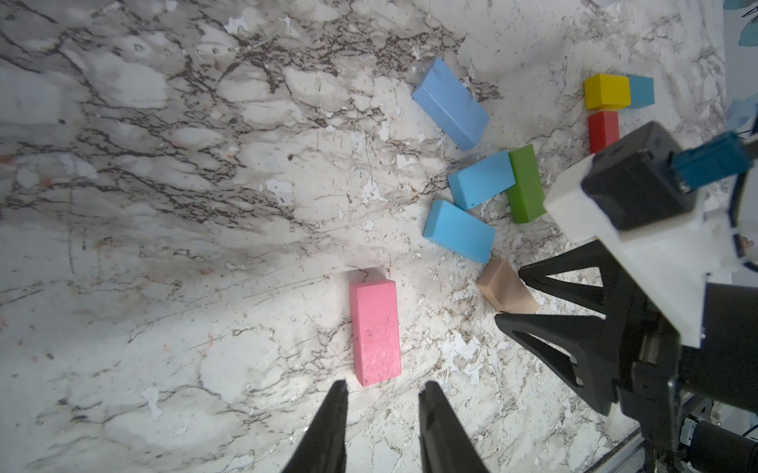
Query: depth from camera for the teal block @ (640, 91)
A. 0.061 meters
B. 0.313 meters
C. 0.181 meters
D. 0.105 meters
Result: B
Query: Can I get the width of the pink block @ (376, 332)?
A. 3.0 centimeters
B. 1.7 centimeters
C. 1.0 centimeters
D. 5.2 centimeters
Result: A
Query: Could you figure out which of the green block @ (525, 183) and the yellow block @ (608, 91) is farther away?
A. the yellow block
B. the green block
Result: A
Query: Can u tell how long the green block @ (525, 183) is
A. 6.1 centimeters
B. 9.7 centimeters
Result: A
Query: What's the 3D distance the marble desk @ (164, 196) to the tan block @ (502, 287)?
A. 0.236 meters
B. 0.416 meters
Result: A
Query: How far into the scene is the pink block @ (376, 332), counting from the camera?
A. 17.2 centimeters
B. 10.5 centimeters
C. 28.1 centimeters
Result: A
